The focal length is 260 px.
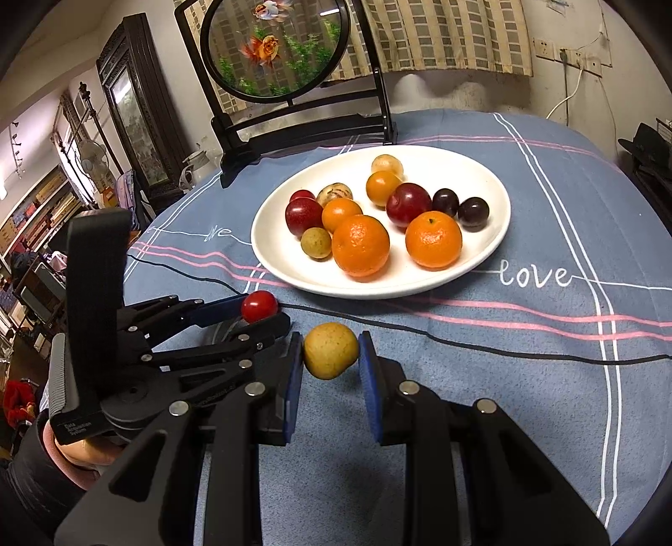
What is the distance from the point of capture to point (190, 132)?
4.120 ft

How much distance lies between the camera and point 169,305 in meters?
0.175

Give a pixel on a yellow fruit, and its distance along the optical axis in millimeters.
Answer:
[331,350], 111 millimeters

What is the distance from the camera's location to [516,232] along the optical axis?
0.189 meters

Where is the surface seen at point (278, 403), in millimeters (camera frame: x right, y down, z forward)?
(-17, 41, 73)

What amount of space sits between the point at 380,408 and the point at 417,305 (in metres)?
0.120

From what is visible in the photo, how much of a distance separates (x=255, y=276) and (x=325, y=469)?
18.4cm

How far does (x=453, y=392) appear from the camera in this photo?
12.6 centimetres

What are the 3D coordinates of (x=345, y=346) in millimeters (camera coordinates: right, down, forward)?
(6, 32, 113)

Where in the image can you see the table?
(546,378)

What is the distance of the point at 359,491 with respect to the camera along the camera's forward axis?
102 millimetres

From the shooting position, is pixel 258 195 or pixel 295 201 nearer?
pixel 295 201

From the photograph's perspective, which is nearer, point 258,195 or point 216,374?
point 216,374

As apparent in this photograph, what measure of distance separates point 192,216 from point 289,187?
22.8cm

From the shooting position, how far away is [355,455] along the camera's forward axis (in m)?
0.119

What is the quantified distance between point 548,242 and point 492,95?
0.930m

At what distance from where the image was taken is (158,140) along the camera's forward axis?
110.7 centimetres

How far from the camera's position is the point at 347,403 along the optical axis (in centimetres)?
14.4

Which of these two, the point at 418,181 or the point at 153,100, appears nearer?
the point at 418,181
